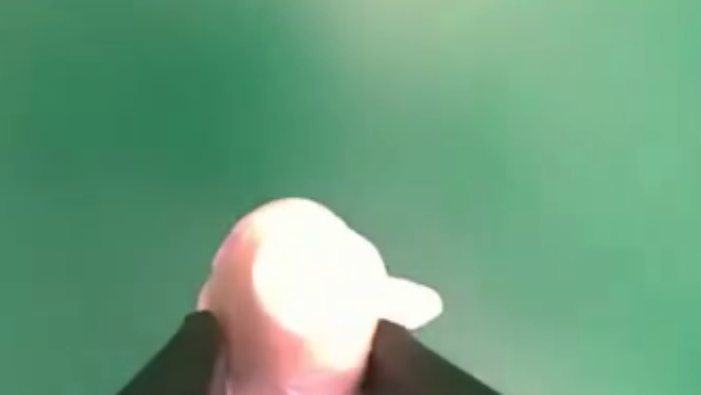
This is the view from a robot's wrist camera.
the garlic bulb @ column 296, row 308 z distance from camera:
9 cm.
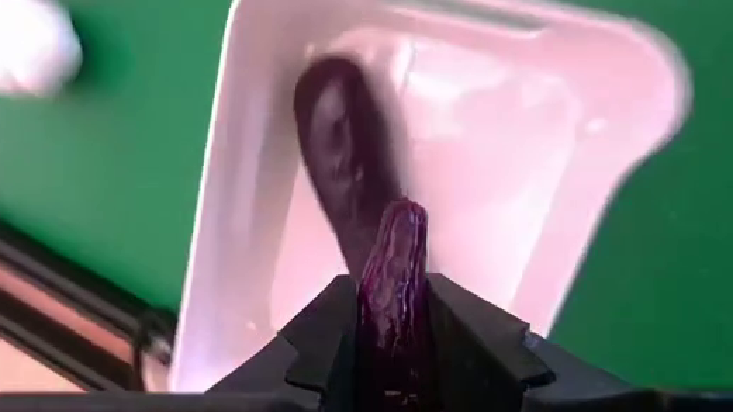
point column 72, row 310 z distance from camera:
28 cm.
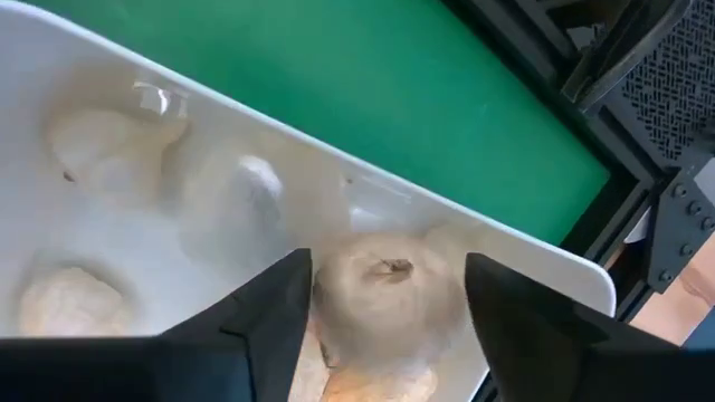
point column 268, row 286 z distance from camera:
8 cm.
